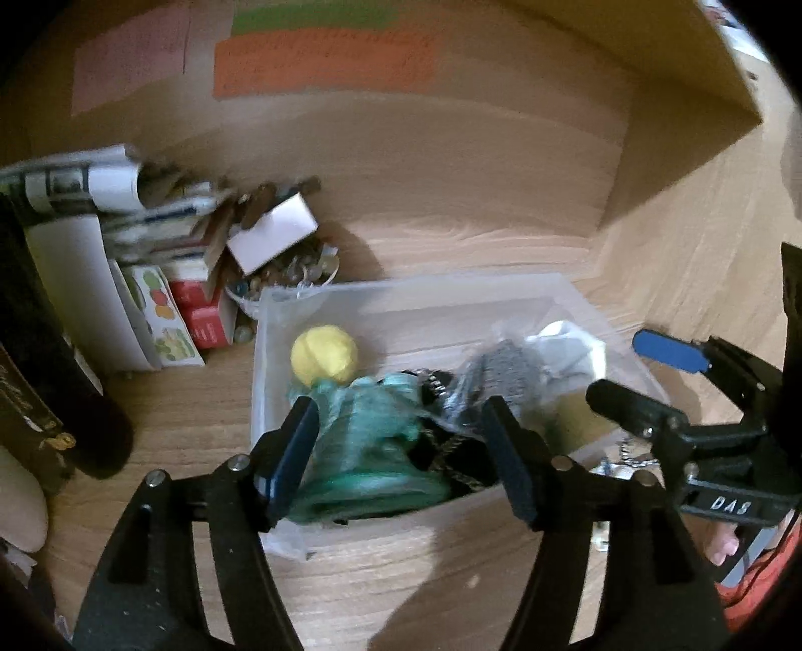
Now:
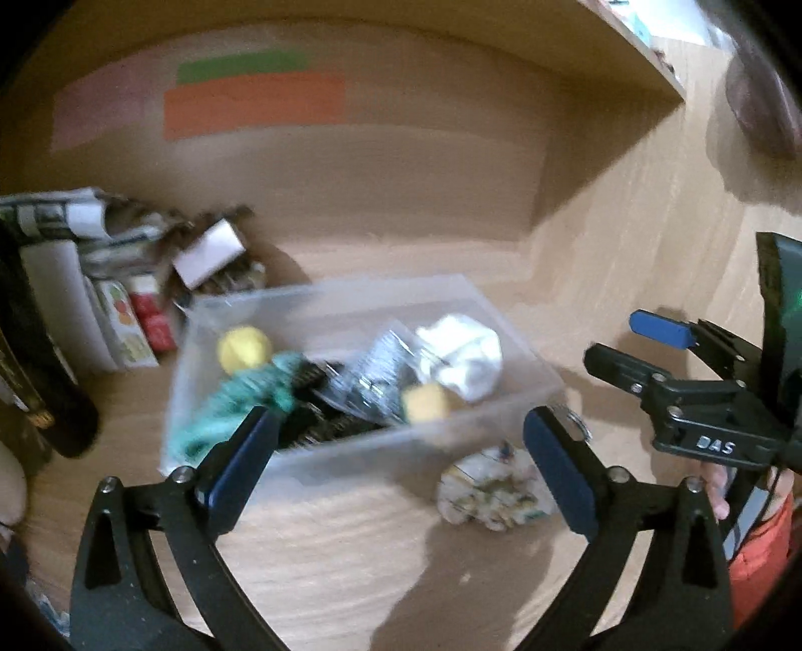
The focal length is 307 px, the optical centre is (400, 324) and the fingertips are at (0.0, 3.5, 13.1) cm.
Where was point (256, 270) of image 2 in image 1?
[330, 255]
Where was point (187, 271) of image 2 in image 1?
[245, 254]
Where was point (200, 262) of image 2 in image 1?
[262, 243]
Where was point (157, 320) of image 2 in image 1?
[205, 312]
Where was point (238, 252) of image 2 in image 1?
[307, 231]
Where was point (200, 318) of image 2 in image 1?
[268, 313]
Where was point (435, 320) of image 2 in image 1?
[537, 325]
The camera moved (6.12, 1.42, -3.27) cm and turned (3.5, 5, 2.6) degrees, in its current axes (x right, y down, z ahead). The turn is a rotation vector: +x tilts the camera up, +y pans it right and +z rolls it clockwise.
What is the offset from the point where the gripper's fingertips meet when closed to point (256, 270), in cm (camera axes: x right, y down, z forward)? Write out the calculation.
In image 1: (330, 255)
Lens distortion: too large to triangulate
Depth ~ 29.7 cm
Right of the camera ~ -15.3 cm
Down from the camera ~ -5.7 cm
From the fingertips = (right, down, depth) - fingertips = (-15.3, -5.7, 29.7) - (0.0, 3.5, 13.1) = (-15.3, -9.2, 16.6) cm
Between the fingers? no
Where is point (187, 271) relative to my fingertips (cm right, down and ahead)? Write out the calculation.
In image 1: (245, 254)
Lens distortion: too large to triangulate
Depth ~ 24.4 cm
Right of the camera ~ -20.9 cm
Down from the camera ~ -5.1 cm
From the fingertips = (right, down, depth) - fingertips = (-20.9, -5.1, 24.4) - (0.0, 3.5, 13.1) = (-20.9, -8.6, 11.3) cm
Between the fingers? no
